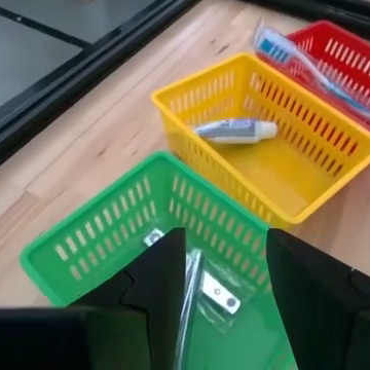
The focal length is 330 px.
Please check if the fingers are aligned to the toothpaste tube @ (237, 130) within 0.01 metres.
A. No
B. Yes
A. No
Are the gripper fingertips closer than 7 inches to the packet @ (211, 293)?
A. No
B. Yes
B. Yes
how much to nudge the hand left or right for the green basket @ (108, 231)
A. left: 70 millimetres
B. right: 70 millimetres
A. left: 70 millimetres
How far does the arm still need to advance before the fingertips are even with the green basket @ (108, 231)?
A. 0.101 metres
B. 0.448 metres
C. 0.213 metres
A. 0.101 metres
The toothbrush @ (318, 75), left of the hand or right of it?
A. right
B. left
A. right
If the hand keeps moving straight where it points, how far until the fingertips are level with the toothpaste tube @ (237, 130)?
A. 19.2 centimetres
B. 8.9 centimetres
A. 19.2 centimetres
